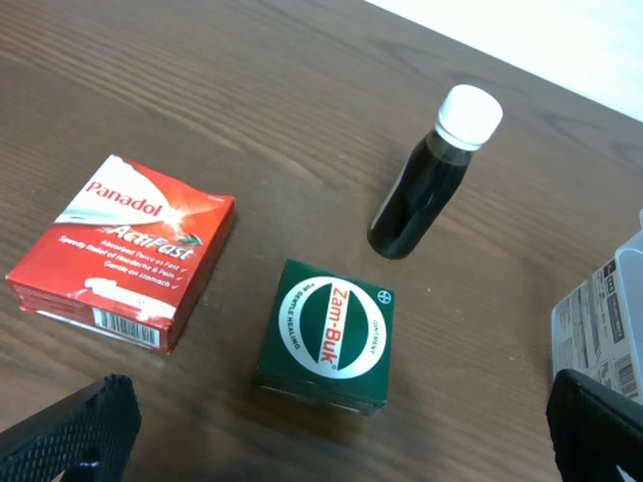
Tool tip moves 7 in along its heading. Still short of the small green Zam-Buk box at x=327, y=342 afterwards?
No

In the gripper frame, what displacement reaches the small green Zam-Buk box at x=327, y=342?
0.1 in to the left / 2.5 in down / 3.8 in forward

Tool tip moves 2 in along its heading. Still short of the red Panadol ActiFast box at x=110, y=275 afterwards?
Yes

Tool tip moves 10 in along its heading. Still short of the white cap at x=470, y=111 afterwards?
No

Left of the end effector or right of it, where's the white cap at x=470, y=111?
right

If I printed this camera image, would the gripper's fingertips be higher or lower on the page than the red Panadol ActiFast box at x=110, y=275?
Lower

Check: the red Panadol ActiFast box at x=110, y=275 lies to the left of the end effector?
Yes

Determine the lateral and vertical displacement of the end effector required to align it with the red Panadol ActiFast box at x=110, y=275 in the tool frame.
3.9 in to the left / 1.0 in down

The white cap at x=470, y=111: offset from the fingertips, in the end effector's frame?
2.8 in to the right / 1.4 in up / 6.1 in forward

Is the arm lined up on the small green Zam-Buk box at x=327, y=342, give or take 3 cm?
No

